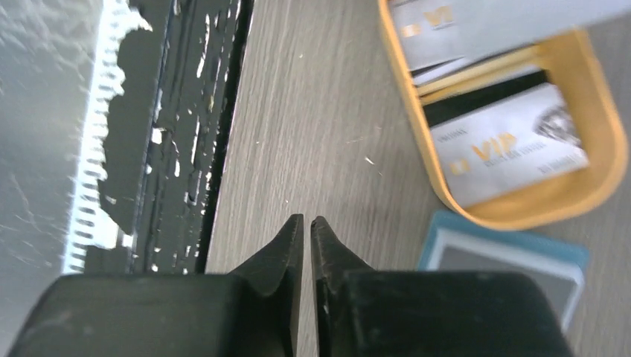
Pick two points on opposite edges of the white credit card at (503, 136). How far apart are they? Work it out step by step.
Actual size: about 5.8 cm
Edge pixels: (491, 105), (523, 187)
Size in pixels = sqrt((523 - 491)^2 + (187 - 105)^2) = 88 px
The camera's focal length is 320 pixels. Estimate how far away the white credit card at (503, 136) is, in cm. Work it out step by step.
Distance = focal length * actual size / size in pixels = 320 * 5.8 / 88 = 21.1 cm
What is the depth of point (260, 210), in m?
0.261
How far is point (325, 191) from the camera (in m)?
0.251
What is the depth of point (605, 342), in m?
0.220
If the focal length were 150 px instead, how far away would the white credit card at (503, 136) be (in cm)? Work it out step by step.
Distance = focal length * actual size / size in pixels = 150 * 5.8 / 88 = 9.9 cm
